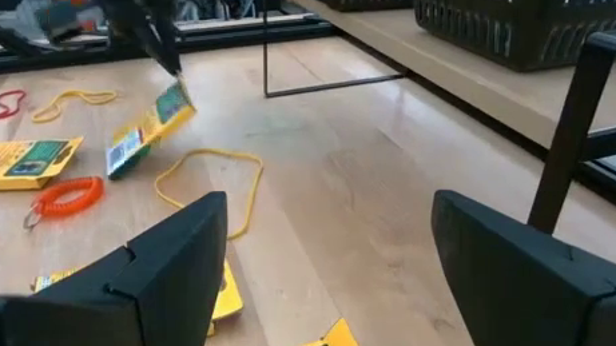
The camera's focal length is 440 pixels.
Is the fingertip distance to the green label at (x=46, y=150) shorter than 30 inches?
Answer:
yes
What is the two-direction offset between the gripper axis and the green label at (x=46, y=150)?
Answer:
left: 9.5 inches; down: 4.0 inches
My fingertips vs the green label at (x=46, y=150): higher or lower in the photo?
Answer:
lower
